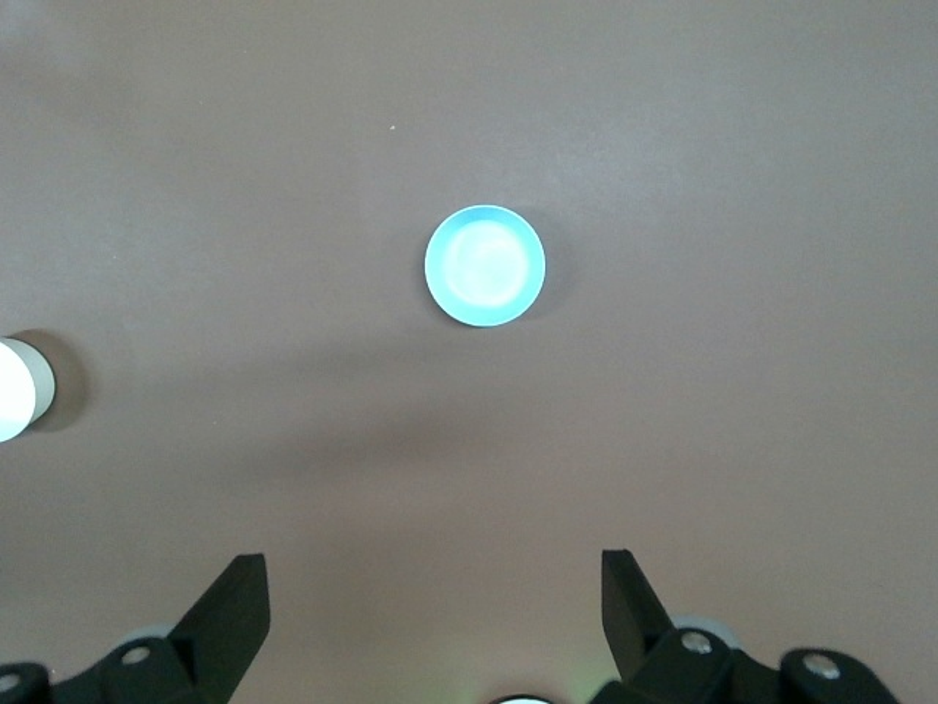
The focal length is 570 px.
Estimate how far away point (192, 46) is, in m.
0.573
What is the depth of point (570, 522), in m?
0.657
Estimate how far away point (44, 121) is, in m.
0.593
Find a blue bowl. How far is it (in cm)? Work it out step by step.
Location: (484, 264)
Edge pixels: (485, 206), (485, 326)
Apparent span = 326 − 206 = 120 px
Actual span ≈ 12.4 cm
Distance = focal length × actual span / apparent span = 570 × 12.4 / 120 = 58.9 cm
